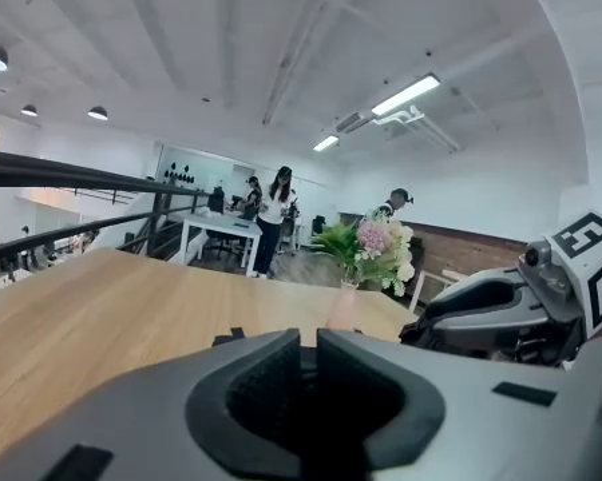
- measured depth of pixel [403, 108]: 248.8 cm
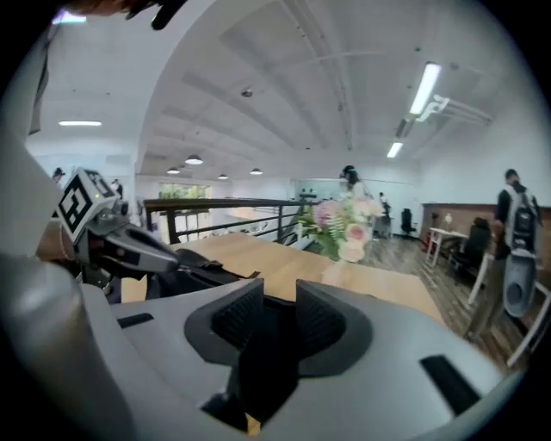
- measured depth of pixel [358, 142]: 410.1 cm
